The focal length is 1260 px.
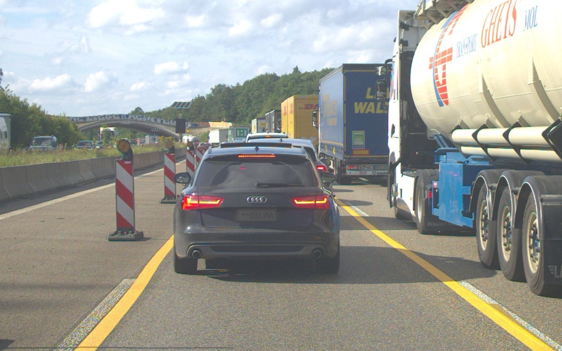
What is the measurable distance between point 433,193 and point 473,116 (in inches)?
133

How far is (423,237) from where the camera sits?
1988cm

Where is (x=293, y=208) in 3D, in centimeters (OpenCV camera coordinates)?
(13, 34, 1330)

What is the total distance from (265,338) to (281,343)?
27 centimetres

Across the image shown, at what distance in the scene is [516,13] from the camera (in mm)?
13289

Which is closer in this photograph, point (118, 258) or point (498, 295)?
point (498, 295)

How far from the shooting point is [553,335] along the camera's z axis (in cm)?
993

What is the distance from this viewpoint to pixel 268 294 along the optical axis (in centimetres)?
1243

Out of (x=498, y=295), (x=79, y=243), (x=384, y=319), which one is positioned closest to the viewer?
(x=384, y=319)

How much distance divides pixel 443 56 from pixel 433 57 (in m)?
1.25

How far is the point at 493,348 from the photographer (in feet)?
30.4

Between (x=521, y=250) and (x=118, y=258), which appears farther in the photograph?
(x=118, y=258)

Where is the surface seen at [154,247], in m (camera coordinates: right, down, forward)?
(-1.79, 1.01, 17.90)

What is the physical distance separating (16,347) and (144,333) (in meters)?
1.08

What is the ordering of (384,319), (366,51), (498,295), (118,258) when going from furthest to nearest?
(366,51) > (118,258) > (498,295) > (384,319)

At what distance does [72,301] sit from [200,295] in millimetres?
1294

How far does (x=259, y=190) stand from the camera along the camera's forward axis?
13.3m

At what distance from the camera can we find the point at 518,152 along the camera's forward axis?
14.6 metres

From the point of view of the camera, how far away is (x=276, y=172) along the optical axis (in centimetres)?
1354

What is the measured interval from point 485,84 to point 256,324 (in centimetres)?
614

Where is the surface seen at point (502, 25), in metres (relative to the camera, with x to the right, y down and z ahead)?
(2.46, -1.65, 13.95)

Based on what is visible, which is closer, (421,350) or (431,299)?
(421,350)

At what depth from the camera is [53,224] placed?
22.4 m
